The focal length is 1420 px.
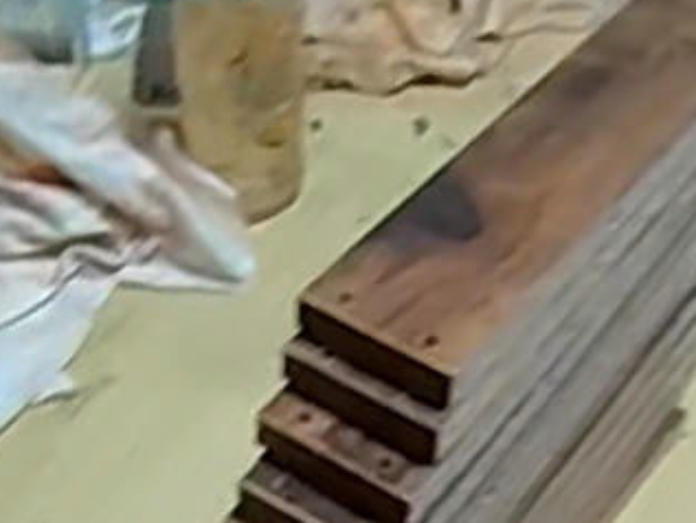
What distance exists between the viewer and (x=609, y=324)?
0.564m

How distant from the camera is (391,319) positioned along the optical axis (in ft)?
1.494

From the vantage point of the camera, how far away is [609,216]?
0.509 m

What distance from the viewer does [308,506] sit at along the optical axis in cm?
45.9

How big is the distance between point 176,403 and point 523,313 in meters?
0.307

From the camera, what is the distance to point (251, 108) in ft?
2.534

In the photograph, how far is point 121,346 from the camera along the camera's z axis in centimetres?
76.5

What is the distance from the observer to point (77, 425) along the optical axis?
71.9cm

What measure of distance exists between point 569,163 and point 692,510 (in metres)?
0.257

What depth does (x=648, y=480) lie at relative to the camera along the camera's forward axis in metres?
0.717

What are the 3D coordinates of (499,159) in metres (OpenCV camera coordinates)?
(0.053, -0.036, 0.516)

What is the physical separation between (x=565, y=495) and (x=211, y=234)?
0.256 m

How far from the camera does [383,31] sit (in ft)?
3.129

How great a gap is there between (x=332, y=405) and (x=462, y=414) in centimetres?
4.2

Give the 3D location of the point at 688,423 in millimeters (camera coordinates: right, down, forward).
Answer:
(172, 83, 747)

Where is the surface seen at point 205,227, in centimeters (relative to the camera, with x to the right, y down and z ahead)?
(-7.8, -1.9, 77.4)
